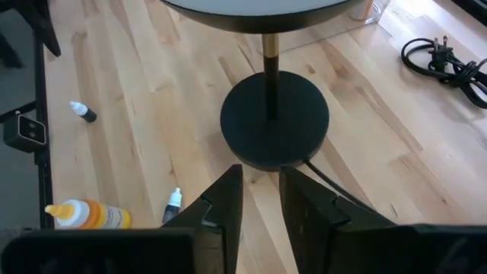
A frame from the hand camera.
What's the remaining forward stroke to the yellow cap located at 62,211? 0.106 metres
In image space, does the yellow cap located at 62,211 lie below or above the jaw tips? below
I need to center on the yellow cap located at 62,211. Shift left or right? left
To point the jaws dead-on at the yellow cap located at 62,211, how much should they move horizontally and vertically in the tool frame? 0.191 metres left; 0.101 metres down
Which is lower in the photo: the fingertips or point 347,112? the fingertips
